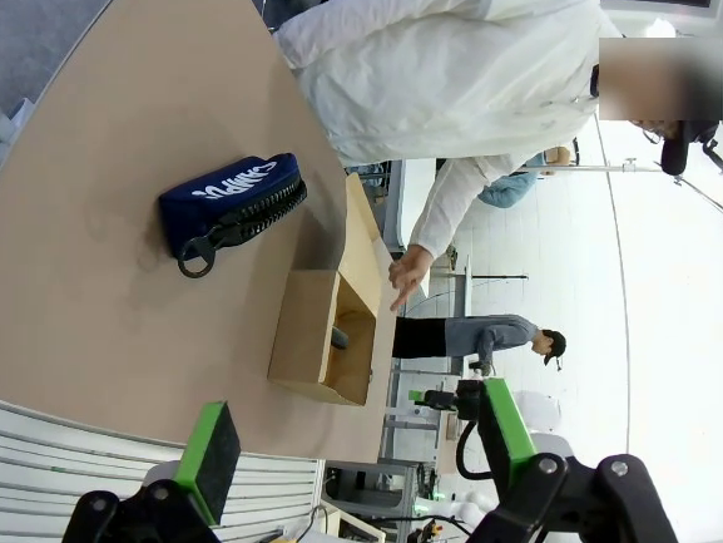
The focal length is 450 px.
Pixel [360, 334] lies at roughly 91.5 cm from the camera.
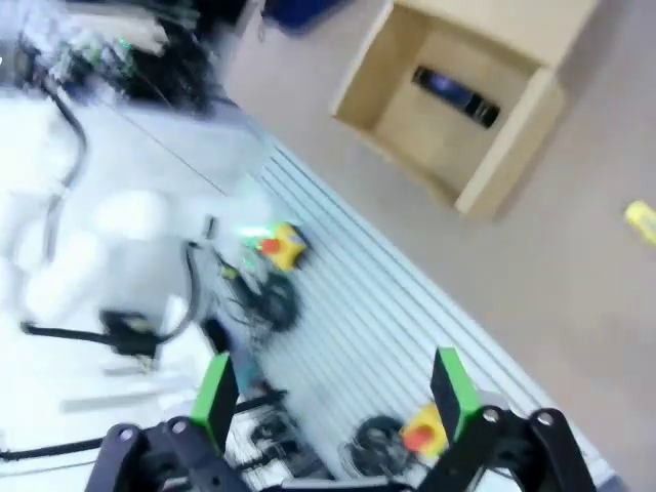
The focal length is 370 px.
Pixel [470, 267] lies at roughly 44.3 cm from the camera.
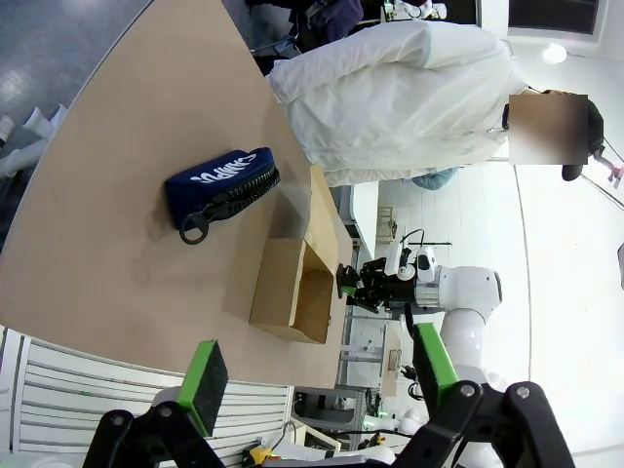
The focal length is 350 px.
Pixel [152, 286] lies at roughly 43.3 cm from the camera.
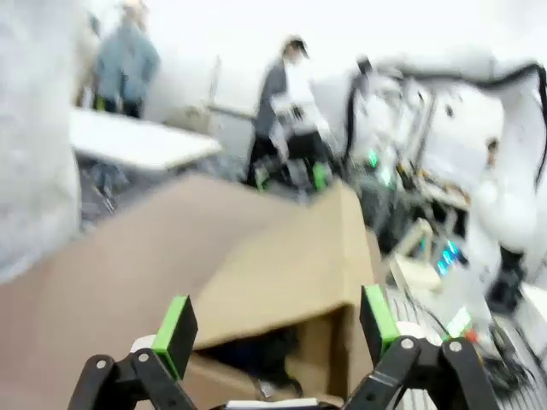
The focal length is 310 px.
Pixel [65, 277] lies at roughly 39.7 cm from the camera.
